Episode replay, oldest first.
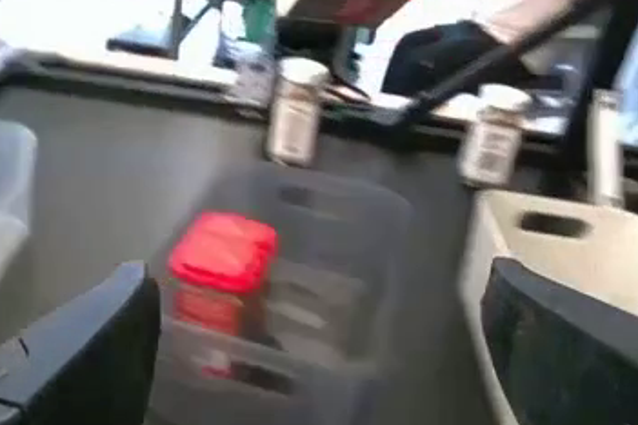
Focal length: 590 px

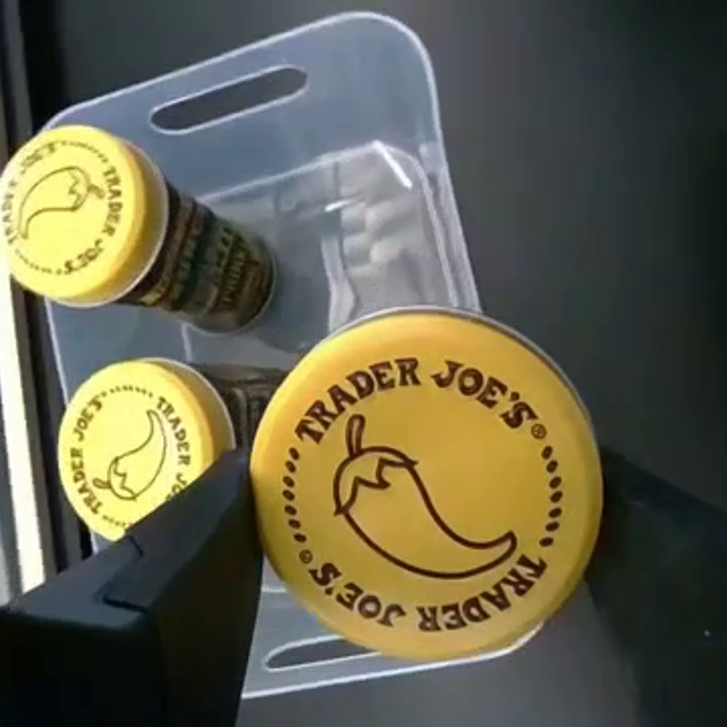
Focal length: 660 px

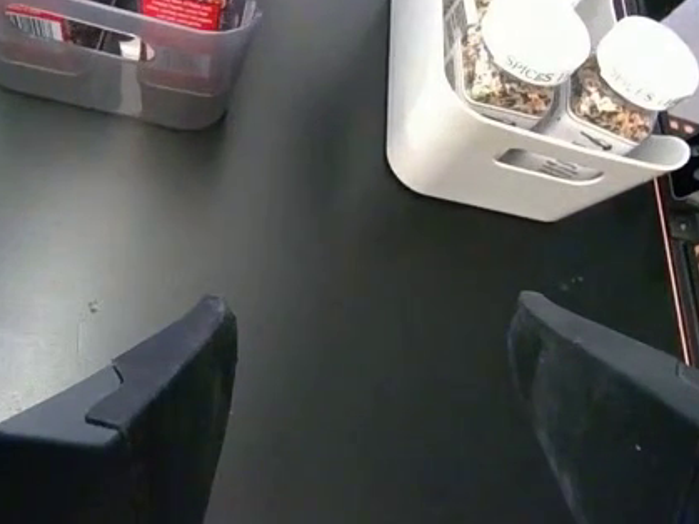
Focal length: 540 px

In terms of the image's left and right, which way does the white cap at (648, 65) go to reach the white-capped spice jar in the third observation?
left
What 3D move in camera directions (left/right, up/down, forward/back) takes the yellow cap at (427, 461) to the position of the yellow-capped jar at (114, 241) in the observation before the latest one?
left: 2.9 inches / up: 1.8 inches / forward: 3.6 inches
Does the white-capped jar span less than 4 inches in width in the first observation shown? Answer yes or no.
yes
